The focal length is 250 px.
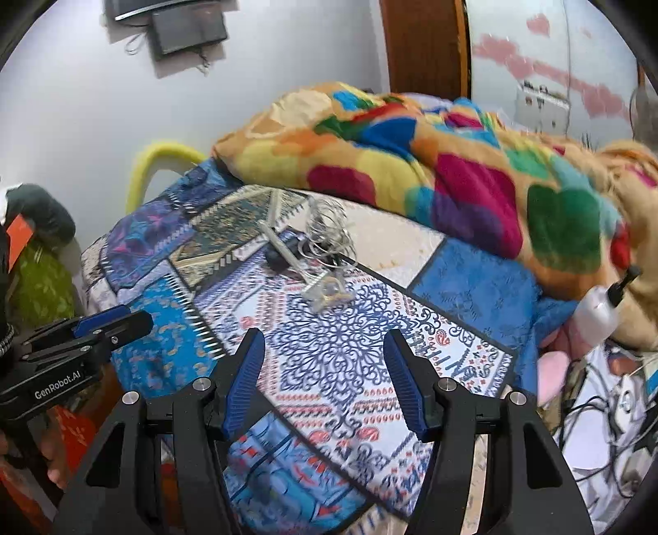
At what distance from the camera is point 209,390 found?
0.234ft

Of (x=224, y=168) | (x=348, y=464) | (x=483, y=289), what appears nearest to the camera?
(x=348, y=464)

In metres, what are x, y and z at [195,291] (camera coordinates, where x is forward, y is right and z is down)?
(0.310, -0.169, 0.025)

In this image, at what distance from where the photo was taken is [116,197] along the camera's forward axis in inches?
34.15

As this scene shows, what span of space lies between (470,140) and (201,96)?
131.0 cm

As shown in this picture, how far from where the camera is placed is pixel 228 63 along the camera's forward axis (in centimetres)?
98.8

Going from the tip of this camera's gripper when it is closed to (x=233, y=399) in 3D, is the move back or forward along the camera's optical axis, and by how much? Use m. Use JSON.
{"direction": "back", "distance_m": 0.056}

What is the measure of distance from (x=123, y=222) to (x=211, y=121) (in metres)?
0.993

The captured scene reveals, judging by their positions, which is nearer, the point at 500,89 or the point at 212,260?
the point at 212,260

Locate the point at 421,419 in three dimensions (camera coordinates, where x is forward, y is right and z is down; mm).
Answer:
(65, 31, 45)

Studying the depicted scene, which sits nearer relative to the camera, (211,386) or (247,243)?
(211,386)

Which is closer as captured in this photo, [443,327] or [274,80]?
[443,327]

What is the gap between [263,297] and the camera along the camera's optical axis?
0.283 meters

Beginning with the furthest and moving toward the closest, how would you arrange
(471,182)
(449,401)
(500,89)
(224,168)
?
(500,89)
(224,168)
(471,182)
(449,401)

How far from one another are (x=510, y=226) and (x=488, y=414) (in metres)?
0.318

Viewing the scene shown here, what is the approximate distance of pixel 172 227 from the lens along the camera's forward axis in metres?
0.418

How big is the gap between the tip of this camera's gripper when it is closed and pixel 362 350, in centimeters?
10.5

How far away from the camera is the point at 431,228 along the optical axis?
14.06 inches

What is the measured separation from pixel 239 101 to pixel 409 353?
1.588 m

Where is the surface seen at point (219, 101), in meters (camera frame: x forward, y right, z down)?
(1.086, -0.567, -0.948)

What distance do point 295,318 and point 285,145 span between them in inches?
15.90

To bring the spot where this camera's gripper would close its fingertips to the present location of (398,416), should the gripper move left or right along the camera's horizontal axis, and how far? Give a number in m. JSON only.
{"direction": "right", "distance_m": 0.061}

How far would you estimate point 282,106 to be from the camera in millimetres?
620

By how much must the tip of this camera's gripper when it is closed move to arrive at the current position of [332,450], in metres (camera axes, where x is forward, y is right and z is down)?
(0.036, 0.008, 0.104)

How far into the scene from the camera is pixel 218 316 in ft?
0.902

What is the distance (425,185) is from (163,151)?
3.888ft

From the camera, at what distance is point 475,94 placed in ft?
4.136
